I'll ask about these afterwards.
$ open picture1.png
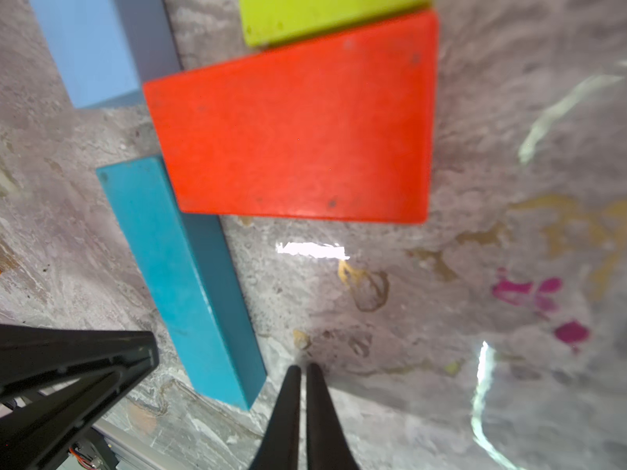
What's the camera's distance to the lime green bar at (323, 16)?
3.9 cm

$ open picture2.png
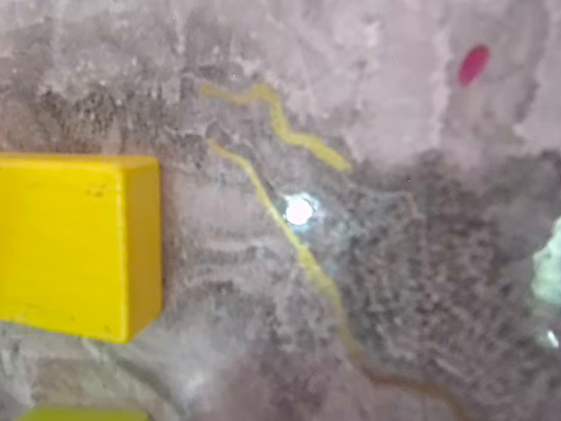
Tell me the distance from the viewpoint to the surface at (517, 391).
8.5 cm

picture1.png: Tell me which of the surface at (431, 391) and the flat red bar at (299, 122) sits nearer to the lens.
the flat red bar at (299, 122)

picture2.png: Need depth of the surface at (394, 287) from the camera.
8.6 cm

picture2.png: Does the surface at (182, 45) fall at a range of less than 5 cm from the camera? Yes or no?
no

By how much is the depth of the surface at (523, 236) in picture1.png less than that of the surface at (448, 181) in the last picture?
2.6 cm

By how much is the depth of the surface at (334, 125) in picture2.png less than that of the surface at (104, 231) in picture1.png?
3.2 cm

